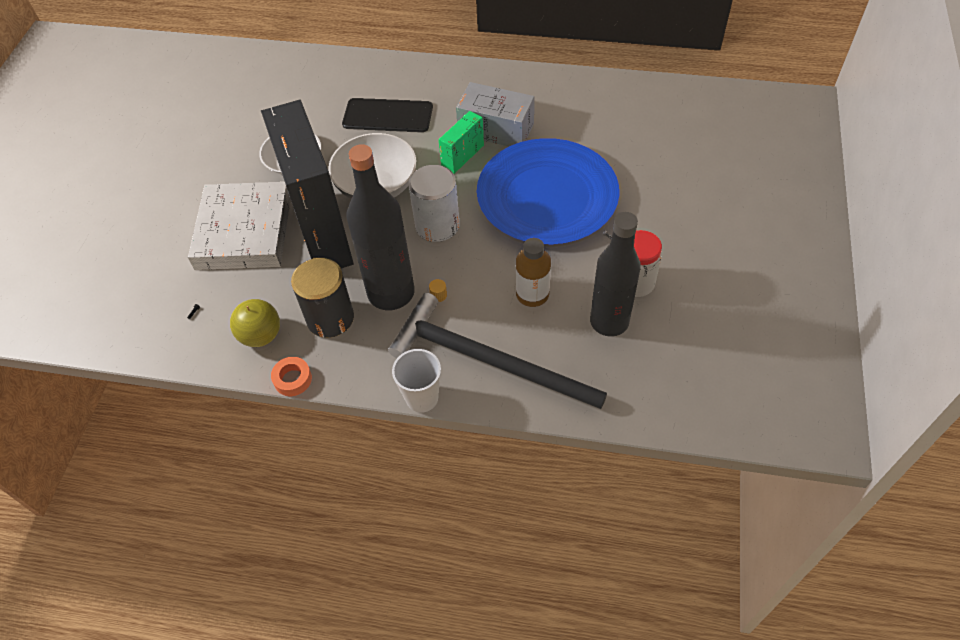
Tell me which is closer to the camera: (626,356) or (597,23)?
(626,356)

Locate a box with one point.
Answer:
(240, 226)

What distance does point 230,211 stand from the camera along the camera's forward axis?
136.6cm

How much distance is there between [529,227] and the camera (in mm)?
1356

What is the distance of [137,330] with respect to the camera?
1.282 m

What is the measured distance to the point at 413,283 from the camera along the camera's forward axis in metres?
1.290

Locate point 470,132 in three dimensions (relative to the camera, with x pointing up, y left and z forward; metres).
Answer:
(0.320, 0.016, 1.411)

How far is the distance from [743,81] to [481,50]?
147.3 centimetres

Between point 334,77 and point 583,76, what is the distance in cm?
47.8

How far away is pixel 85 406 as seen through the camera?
207.6 cm

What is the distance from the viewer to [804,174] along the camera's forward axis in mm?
1407

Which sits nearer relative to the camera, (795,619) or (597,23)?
(795,619)

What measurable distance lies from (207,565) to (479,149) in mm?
1139

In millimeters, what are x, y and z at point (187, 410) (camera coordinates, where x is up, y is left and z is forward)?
(-231, 745, 2106)

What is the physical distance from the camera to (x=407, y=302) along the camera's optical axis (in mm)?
1288

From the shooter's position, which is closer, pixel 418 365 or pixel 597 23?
pixel 418 365

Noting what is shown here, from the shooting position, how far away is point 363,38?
2906mm

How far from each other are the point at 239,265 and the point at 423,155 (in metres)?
0.377
